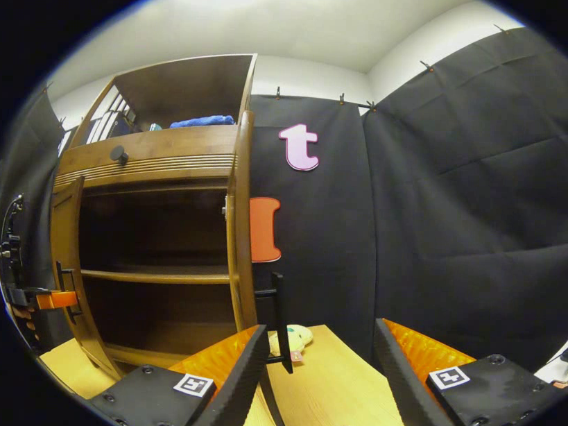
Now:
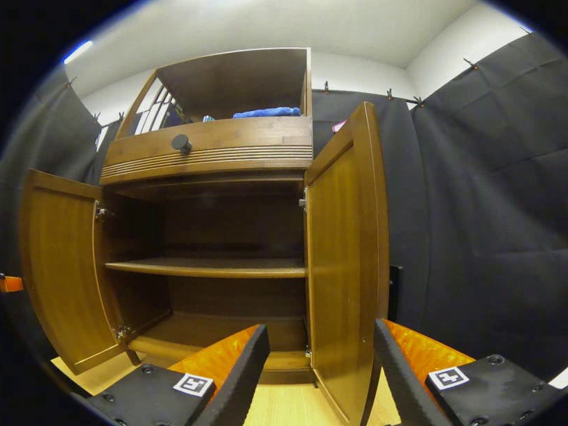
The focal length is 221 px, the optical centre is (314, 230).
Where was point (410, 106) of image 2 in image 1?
[362, 111]
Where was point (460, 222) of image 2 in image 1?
[406, 226]
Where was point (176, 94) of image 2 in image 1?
[131, 101]
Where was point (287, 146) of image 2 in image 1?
[213, 155]
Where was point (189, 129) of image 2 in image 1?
[128, 139]
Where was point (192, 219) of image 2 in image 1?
[138, 227]
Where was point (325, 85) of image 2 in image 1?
[277, 91]
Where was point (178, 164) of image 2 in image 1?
[116, 174]
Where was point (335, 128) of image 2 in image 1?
[282, 134]
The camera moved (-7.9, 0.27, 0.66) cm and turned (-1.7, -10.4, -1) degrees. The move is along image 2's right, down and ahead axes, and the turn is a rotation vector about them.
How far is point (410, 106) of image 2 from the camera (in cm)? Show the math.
Same point in image 1: (362, 111)
Lens distortion: too large to triangulate
Depth ≈ 117.6 cm
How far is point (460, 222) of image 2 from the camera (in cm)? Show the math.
Same point in image 1: (406, 226)
Lens distortion: too large to triangulate
Depth ≈ 85.0 cm
